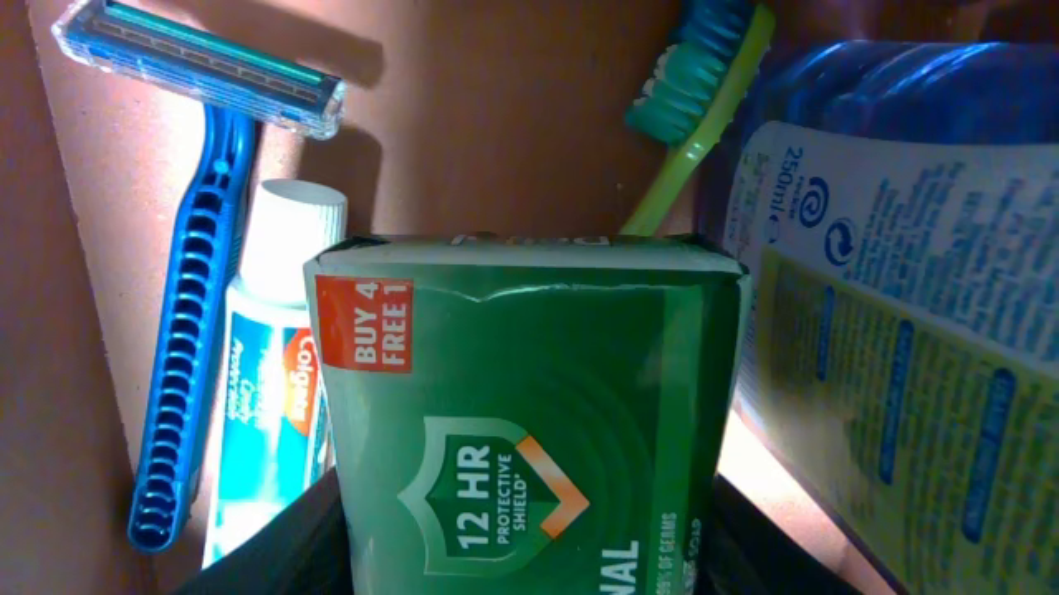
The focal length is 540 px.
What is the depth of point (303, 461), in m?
0.108
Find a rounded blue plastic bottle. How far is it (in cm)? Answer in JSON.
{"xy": [894, 248], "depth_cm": 6.5}
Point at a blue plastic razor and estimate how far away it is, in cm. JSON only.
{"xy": [191, 333], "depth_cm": 10.8}
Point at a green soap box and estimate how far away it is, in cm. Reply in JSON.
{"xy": [530, 415], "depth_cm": 6.2}
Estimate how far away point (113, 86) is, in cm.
10.1
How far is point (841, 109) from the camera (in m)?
0.078
